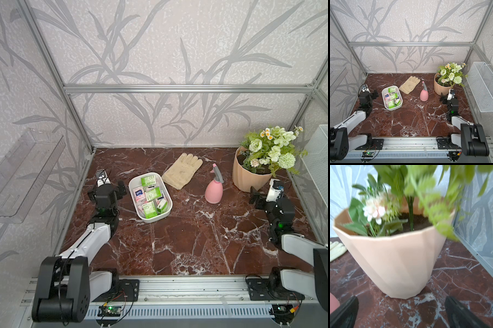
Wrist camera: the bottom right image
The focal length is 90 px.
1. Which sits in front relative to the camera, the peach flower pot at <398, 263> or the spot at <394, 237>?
spot at <394, 237>
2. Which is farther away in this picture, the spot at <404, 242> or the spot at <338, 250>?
spot at <338, 250>
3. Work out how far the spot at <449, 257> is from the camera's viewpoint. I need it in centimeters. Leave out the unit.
32
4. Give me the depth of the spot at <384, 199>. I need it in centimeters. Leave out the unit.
13
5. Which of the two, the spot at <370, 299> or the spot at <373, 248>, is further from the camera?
spot at <370, 299>
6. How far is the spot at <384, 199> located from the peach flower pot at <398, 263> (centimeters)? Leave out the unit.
9
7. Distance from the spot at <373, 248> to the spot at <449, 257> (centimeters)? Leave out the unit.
28
